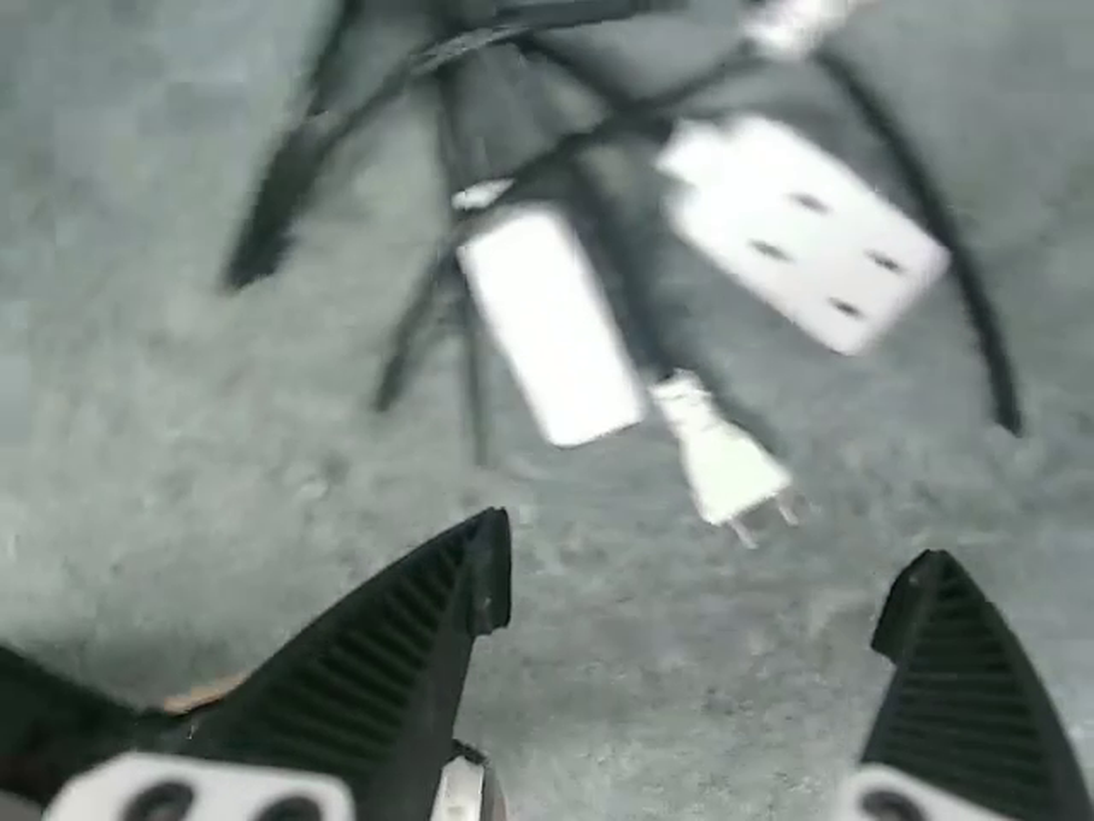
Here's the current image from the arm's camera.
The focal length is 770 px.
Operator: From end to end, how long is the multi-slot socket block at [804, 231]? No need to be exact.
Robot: 73 millimetres.
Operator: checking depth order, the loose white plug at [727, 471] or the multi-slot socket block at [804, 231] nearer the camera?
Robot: The multi-slot socket block.
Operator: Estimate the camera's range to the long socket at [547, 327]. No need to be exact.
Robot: 190 millimetres.
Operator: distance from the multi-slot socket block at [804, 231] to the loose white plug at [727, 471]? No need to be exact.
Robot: 66 millimetres.
